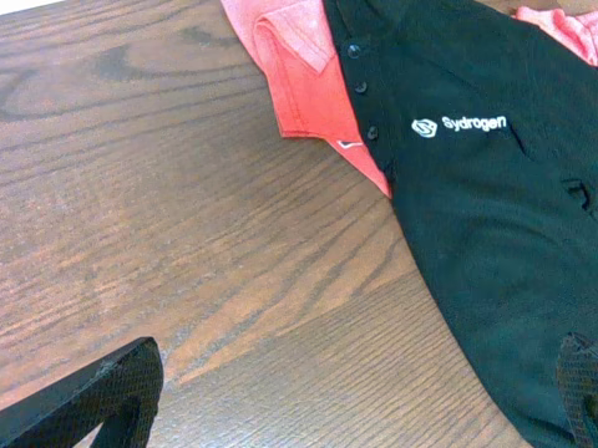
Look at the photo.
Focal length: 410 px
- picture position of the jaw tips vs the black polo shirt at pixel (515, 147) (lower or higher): Lower
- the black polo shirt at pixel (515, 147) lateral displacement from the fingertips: Right by 139 millimetres
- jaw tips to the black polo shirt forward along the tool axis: 281 millimetres
